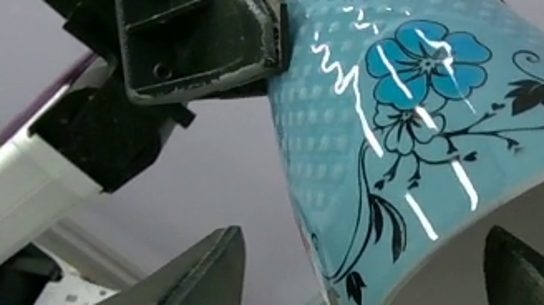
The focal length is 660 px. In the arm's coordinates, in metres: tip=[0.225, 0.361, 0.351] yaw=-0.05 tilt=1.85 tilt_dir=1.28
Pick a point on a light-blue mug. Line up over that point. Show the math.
Light-blue mug: at (437, 121)
Going straight down, the gripper lands at: (360, 227)
Gap right in the image ≈ 0.033 m
Gap up in the image ≈ -0.010 m, after correcting for the viewing angle (in raw pixels, the point is above the landing spot)
Image right, in the arm's axes = (cos(yaw), sin(yaw)) = (cos(-0.05), sin(-0.05)) = (0.999, -0.050)
Image up, in the arm's axes = (-sin(yaw), cos(yaw)) = (0.050, 0.999)
Move = gap right * image right + gap up * image up = 0.033 * (0.999, -0.050) + (-0.010) * (0.050, 0.999) = (0.032, -0.012) m
New position = tip + move = (0.225, 0.361) + (0.032, -0.012) = (0.257, 0.349) m
Distance to move = sqrt(0.032^2 + (-0.012)^2) = 0.034 m
Lined up before the move (within 0.02 m)? 0.034 >= 0.02, so no
